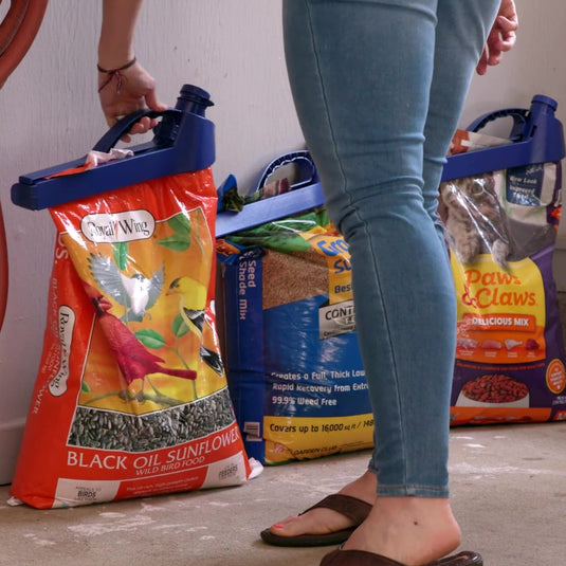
Query: How much is the distance from the point at (296, 476) to the beaded bracelet near (114, 74) in centimetres? Round it.
Result: 80 centimetres
Query: how far away is the beaded bracelet near (114, 74) from the camera in this shot
[centimetres] Round it.
Result: 255 centimetres
Query: Pick the nearer of the brown flip flop near (330, 537) and the point at (546, 414).
Result: The brown flip flop near (330, 537)
Query: How far is the point at (542, 263) to the brown flip flop near (330, 537) in centimetres? Round it.
Result: 112 centimetres
Query: what is distance of the point at (542, 263) to the camera
[centimetres] Round it.
Result: 322 centimetres
Query: For this image, determine the depth of the point at (262, 295). [centimetres] Round it.
Result: 285 centimetres
